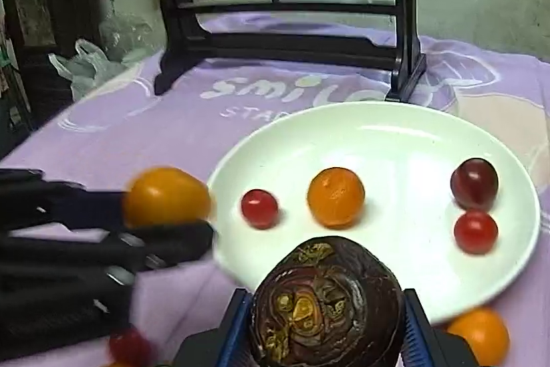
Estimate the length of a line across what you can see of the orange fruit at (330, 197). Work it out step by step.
Physical size ≈ 4.2 cm
Endpoints: (307, 197), (364, 197)
Size in the image = 364 − 307 = 57 px
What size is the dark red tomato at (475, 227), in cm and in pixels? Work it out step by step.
Physical size ≈ 3.1 cm
Endpoints: (475, 210), (475, 254)
Size in the image = 254 − 210 = 44 px
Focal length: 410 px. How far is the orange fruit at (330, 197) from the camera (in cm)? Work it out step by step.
Distance from the camera = focal length × physical size ÷ size in the image = 410 × 4.2 ÷ 57 = 30.2 cm
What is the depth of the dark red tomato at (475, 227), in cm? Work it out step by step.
Distance from the camera = focal length × physical size ÷ size in the image = 410 × 3.1 ÷ 44 = 28.9 cm
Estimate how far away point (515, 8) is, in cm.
89.3
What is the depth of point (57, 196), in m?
0.152
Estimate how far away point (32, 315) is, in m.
0.077
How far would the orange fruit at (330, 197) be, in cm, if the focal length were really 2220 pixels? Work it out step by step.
Distance from the camera = focal length × physical size ÷ size in the image = 2220 × 4.2 ÷ 57 = 163.6 cm
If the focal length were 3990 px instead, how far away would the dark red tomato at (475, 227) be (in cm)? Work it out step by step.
Distance from the camera = focal length × physical size ÷ size in the image = 3990 × 3.1 ÷ 44 = 281.1 cm
